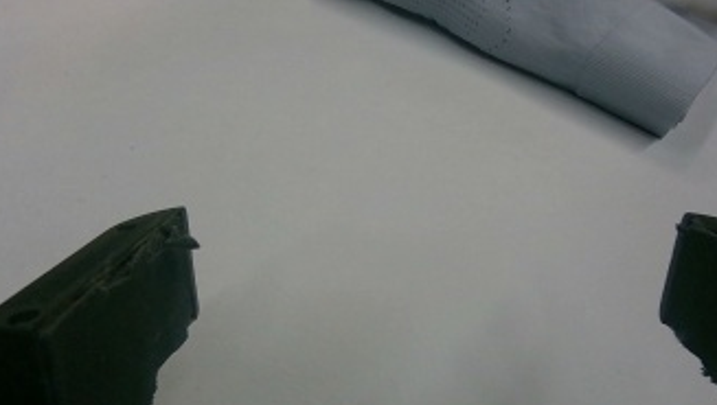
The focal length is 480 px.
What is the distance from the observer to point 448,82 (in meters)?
0.275

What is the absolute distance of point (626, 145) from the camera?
0.800ft

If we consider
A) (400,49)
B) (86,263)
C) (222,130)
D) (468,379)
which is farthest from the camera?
(400,49)

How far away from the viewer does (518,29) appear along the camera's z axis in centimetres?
27.5

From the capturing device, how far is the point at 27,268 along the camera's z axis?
16.9 centimetres

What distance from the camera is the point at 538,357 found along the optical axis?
0.155 meters

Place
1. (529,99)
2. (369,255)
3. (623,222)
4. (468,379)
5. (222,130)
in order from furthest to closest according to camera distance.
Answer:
1. (529,99)
2. (222,130)
3. (623,222)
4. (369,255)
5. (468,379)

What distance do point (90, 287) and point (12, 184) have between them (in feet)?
0.542

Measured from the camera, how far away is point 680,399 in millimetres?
146

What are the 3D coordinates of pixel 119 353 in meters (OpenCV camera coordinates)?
(-0.034, 0.022, 0.069)

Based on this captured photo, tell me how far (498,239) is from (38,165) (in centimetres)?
19.3

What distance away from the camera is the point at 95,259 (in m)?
0.072

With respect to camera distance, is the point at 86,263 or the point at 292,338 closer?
the point at 86,263

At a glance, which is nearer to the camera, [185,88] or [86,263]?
[86,263]

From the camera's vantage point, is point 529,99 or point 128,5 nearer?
point 529,99

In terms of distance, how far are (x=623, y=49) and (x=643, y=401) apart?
187 millimetres

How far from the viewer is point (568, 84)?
10.60 inches

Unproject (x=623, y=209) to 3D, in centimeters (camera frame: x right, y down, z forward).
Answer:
(12.0, 0.3, 20.9)

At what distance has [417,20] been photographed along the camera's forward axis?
0.327 meters

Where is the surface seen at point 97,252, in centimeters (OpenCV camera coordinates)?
(-3.9, 0.8, 7.4)

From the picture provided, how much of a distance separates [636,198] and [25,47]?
32.5cm

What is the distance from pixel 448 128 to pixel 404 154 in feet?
0.110

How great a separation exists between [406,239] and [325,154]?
0.061 m
